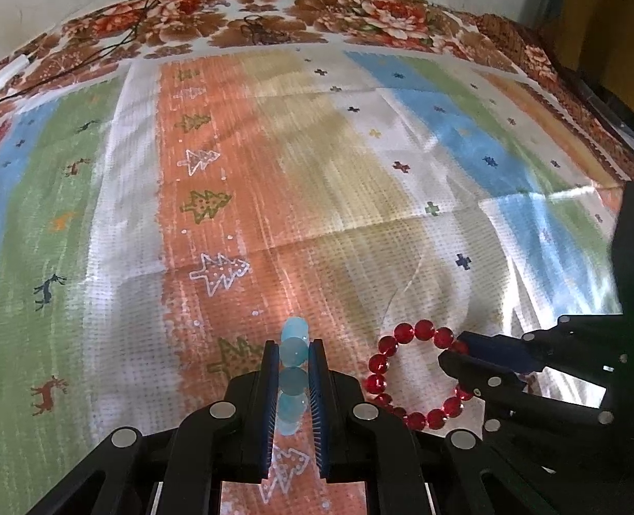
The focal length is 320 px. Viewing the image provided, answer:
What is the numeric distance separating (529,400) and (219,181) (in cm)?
27.4

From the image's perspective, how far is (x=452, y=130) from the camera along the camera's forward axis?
0.371m

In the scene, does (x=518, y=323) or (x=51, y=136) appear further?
(x=51, y=136)

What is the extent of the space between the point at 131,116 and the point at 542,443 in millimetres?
463

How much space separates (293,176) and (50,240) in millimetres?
230

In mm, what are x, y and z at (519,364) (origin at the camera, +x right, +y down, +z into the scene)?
(110, 55, 138)

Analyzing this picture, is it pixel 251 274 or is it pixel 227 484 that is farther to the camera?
pixel 251 274

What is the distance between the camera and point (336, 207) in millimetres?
262

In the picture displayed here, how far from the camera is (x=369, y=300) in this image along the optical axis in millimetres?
218

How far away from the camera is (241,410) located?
0.077 m

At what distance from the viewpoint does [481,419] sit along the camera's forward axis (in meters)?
0.177

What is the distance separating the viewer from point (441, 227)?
0.868 feet

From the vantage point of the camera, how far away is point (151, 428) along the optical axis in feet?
0.481

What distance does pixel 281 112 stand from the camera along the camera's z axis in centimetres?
34.0

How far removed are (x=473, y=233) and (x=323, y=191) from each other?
14.1 centimetres

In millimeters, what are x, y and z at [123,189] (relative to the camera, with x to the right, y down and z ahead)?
(-177, -66, 250)

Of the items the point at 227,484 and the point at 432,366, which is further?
the point at 432,366

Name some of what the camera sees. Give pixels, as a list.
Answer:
- pale blue bead bracelet [294,378]
- red bracelet [391,378]
